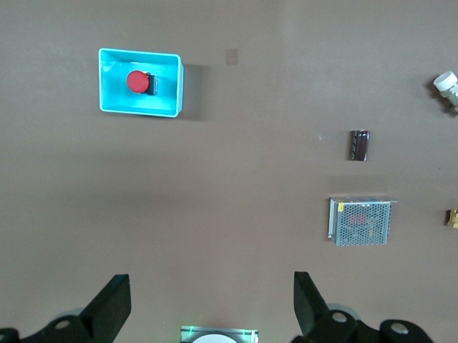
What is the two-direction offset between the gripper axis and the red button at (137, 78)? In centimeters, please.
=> You'd move 15.2cm left and 20.0cm up.
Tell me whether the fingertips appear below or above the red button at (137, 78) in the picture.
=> In the picture, the fingertips are below the red button at (137, 78).
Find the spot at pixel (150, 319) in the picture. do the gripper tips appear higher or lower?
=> The gripper tips are higher in the picture.
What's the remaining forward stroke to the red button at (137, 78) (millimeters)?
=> The red button at (137, 78) is 332mm ahead.
